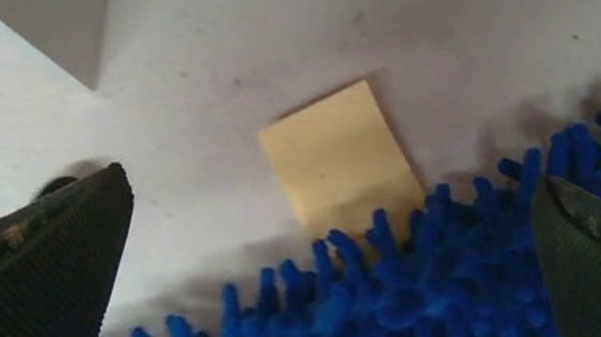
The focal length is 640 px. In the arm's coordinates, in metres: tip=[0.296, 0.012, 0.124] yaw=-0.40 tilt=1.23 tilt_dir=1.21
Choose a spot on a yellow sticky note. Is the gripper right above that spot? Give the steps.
Yellow sticky note: at (340, 162)
Spot straight below the gripper: (356, 249)
Offset right in the image ≈ -0.007 m
Offset up in the image ≈ 0.037 m
Image right, in the arm's axes = (cos(yaw), sin(yaw)) = (cos(-0.40), sin(-0.40)) = (0.921, -0.389)
Image up, in the arm's axes = (-sin(yaw), cos(yaw)) = (0.389, 0.921)
Move = offset right * image right + offset up * image up = -0.007 * (0.921, -0.389) + 0.037 * (0.389, 0.921) = (0.008, 0.037) m
New position = tip + move = (0.296, 0.012) + (0.008, 0.037) = (0.304, 0.049) m
Distance to move = sqrt(0.008^2 + 0.037^2) = 0.038 m
Lined up (within 0.02 m)? 0.038 >= 0.02, so no
